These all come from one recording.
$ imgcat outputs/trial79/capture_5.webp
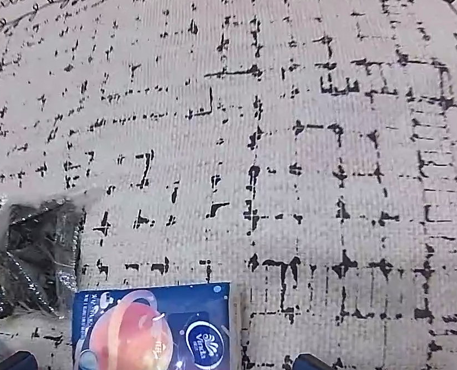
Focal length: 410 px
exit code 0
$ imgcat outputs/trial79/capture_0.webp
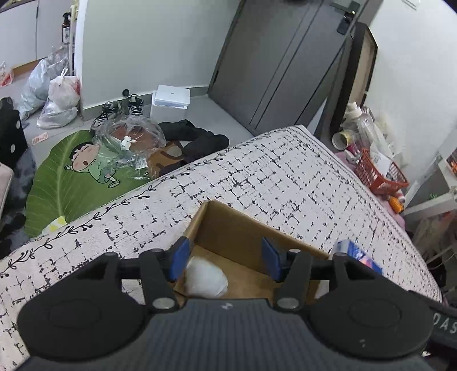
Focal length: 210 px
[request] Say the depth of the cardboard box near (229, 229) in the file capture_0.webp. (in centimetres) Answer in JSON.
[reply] {"value_cm": 22.9}
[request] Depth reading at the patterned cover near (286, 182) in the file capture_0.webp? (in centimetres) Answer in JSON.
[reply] {"value_cm": 39.7}
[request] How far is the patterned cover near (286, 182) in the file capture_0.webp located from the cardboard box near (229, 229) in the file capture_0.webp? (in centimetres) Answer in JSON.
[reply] {"value_cm": 21.0}
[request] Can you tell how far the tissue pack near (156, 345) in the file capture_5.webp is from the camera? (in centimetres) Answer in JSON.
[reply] {"value_cm": 15.2}
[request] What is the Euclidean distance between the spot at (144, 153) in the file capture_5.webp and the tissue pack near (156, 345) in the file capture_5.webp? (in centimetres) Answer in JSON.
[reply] {"value_cm": 10.8}
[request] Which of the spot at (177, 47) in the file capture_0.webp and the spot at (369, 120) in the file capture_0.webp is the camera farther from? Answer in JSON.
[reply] {"value": "spot at (177, 47) in the file capture_0.webp"}
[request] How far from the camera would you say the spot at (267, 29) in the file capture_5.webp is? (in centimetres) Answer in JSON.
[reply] {"value_cm": 23.4}
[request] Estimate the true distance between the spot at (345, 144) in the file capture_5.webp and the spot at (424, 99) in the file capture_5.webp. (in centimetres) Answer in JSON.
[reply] {"value_cm": 5.3}
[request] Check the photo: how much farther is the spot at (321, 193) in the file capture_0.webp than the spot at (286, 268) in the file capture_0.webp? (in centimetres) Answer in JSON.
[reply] {"value_cm": 32.1}
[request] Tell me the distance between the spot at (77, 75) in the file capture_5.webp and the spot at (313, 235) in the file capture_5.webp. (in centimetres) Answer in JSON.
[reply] {"value_cm": 19.6}
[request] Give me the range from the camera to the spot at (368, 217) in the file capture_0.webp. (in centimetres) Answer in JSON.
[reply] {"value_cm": 41.7}
